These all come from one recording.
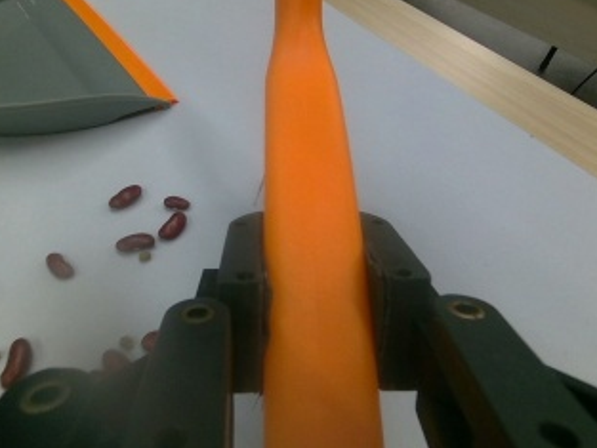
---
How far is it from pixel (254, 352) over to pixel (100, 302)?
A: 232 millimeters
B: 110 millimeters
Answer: B
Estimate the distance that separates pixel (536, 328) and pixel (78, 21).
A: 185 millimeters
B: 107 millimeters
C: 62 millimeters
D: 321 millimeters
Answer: D
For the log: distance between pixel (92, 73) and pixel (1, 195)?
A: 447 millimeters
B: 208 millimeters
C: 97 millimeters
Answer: C
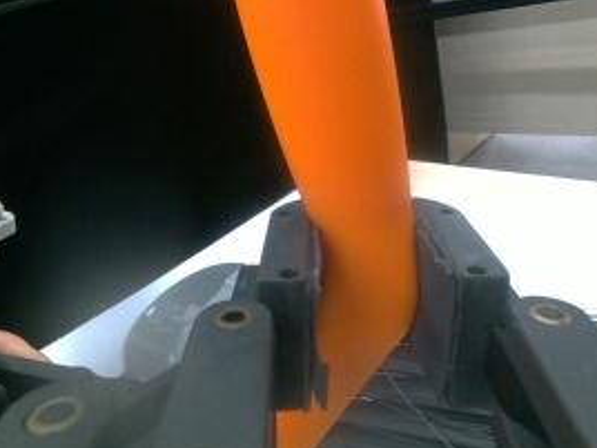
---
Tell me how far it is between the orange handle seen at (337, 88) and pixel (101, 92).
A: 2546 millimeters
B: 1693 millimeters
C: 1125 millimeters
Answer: C
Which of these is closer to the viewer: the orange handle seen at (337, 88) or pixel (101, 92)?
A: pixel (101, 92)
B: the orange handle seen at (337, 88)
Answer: B
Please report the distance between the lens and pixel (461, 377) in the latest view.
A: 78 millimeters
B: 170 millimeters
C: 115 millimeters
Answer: A
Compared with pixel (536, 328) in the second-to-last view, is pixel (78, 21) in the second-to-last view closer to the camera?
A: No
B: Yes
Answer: A
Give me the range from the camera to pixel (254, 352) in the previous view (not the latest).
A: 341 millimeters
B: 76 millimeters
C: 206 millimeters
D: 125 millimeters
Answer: B
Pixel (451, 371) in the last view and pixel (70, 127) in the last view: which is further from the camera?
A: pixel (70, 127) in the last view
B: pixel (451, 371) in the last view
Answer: A
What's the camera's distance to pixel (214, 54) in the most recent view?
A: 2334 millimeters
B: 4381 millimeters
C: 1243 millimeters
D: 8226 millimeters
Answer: C
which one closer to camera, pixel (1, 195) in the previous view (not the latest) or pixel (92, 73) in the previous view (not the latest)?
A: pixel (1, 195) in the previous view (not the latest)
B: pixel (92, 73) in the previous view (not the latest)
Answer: A
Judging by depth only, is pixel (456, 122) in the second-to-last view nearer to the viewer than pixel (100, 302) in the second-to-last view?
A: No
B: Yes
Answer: A
